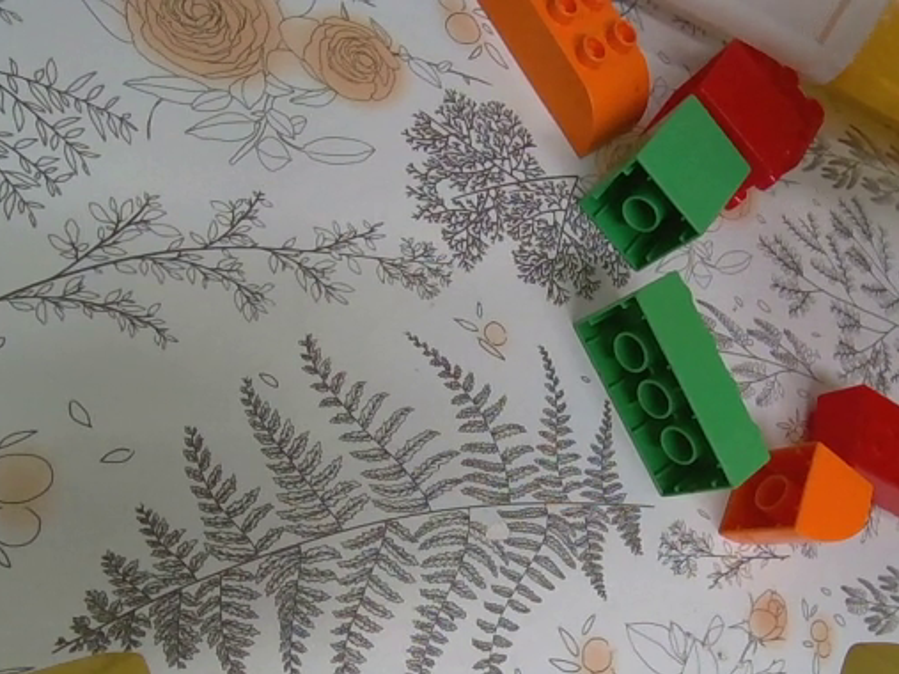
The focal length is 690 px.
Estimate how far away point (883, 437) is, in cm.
24.4
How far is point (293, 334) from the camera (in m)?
0.180
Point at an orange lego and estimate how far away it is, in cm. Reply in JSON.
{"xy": [805, 495], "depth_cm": 21.0}
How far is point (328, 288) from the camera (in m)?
0.186
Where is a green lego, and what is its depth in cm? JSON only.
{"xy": [651, 350], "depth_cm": 20.4}
